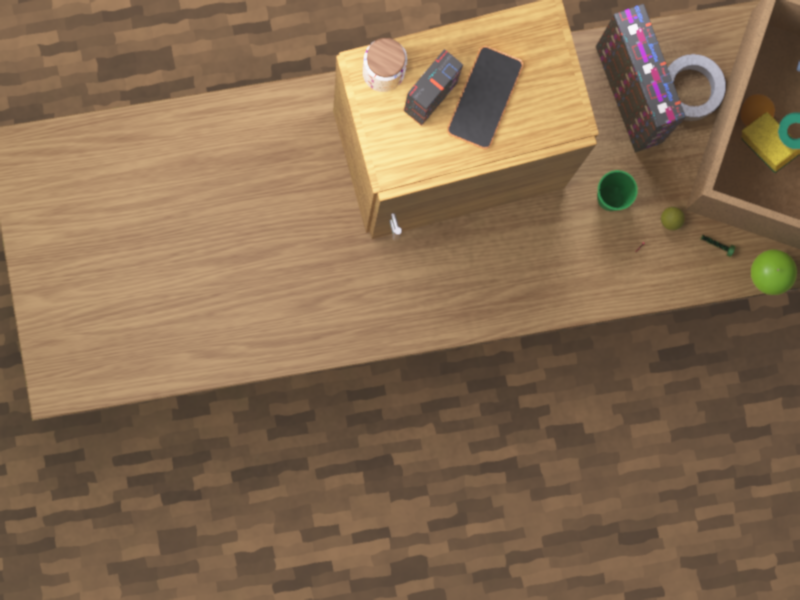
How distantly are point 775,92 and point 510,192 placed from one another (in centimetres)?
56.1

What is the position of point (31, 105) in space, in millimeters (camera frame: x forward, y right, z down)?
(5555, -740, -391)

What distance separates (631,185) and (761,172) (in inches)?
10.21

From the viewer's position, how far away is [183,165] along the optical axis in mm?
4924

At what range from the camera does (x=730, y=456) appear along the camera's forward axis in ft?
18.179

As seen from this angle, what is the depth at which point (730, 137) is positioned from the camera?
495.9cm

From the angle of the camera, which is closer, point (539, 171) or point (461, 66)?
point (461, 66)

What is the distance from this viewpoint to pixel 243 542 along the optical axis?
5.493 meters

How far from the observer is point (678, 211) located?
4.909 metres

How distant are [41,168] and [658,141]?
1097 mm

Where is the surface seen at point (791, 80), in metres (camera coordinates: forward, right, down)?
(4.972, 0.704, -0.395)

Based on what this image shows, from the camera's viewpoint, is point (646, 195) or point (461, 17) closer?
point (646, 195)

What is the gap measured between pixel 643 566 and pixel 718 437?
29.9 cm

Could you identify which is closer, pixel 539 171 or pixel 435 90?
pixel 435 90

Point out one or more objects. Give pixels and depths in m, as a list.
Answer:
- box (433,87): 4.199 m
- cup (616,190): 4.943 m

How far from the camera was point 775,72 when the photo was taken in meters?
4.973

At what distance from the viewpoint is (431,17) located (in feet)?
18.366

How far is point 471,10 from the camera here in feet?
18.380
